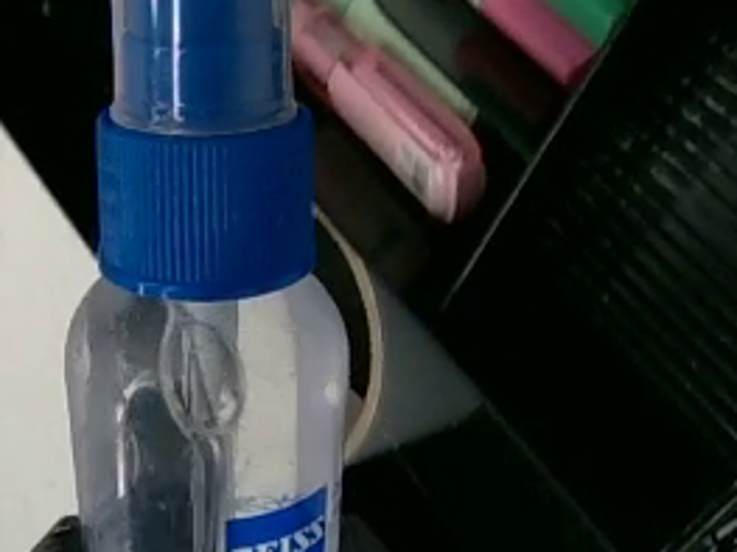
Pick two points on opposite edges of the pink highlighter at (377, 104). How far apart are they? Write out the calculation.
Actual span ≈ 1.9 cm
Opposite edges: (354, 128), (410, 72)
Span in the image = √((410 - 354)² + (128 - 72)²) = 79 px
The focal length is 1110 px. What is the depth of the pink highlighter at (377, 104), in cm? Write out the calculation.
Distance = focal length · actual span / span in the image = 1110 · 1.9 / 79 = 26.7 cm
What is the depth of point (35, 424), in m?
0.55
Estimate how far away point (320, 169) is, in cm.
28.3
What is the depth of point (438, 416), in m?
0.29
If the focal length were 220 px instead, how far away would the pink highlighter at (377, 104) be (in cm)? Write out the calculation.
Distance = focal length · actual span / span in the image = 220 · 1.9 / 79 = 5.3 cm
